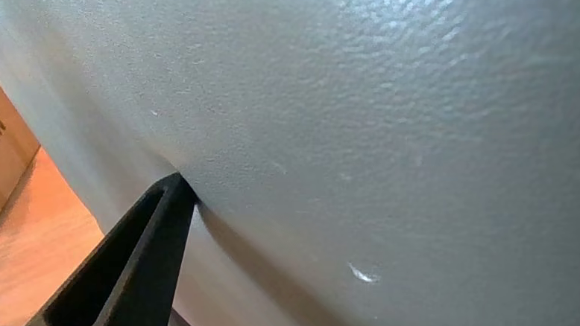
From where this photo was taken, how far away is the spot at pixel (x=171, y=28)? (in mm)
Approximately 99 mm.
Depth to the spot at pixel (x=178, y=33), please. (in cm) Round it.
Approximately 10 cm.
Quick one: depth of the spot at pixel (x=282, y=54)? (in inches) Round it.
Approximately 3 in.
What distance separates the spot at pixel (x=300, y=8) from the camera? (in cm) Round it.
Approximately 7 cm.
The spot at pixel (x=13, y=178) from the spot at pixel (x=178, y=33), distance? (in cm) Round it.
Approximately 163 cm.
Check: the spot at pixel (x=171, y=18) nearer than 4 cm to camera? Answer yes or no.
No.
